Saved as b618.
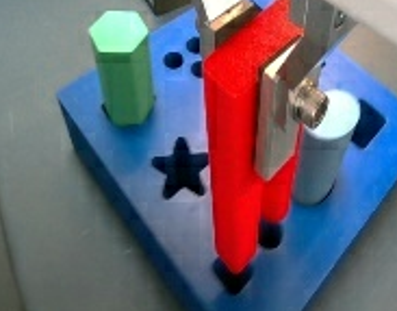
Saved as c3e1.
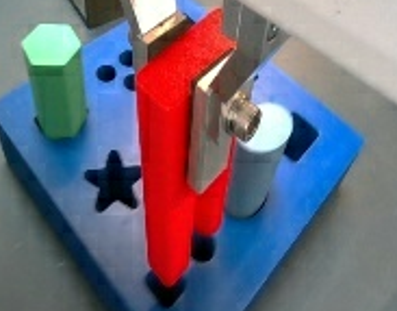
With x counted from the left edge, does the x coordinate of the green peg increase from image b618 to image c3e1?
no
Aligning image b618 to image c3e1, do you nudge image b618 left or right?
left
